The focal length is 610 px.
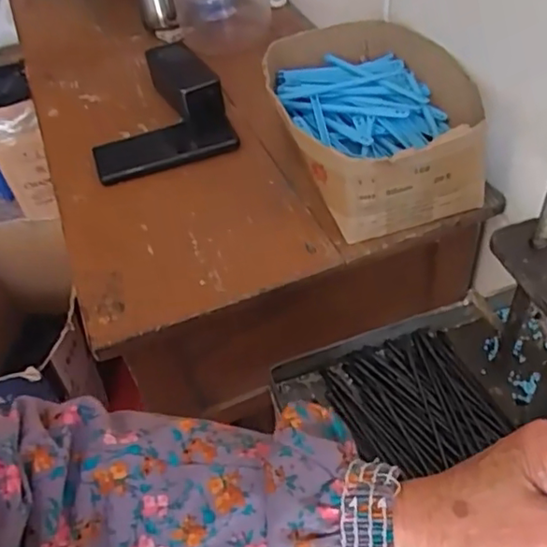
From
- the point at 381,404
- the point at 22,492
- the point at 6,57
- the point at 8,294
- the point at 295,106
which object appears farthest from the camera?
the point at 6,57

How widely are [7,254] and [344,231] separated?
460 mm

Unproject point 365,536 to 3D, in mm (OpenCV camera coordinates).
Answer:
(41, 118, 271)

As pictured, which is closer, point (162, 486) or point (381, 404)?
point (162, 486)

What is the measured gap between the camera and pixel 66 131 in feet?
2.490

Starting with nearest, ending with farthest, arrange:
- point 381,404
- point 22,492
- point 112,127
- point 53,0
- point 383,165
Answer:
1. point 22,492
2. point 381,404
3. point 383,165
4. point 112,127
5. point 53,0

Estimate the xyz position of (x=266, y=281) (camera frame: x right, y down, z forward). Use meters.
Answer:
(-0.005, 0.008, 0.559)

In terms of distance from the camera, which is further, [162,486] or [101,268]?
[101,268]

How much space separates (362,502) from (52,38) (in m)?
0.938

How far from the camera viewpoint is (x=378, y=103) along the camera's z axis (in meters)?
0.648

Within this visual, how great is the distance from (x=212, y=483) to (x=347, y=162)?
313 mm

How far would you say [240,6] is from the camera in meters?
0.928

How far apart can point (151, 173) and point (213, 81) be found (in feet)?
0.448

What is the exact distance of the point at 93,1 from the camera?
0.957 meters

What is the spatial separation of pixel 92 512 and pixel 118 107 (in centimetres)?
61.4

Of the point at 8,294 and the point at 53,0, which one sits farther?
the point at 53,0

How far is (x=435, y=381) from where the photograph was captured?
0.395m

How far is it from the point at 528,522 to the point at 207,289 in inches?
14.45

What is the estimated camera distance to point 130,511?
28.5 cm

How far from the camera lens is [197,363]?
0.600 meters

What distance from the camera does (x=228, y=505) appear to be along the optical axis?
0.931 ft

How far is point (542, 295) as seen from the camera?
0.303m

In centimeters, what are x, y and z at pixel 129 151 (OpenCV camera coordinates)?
(-16.8, -14.3, 71.4)
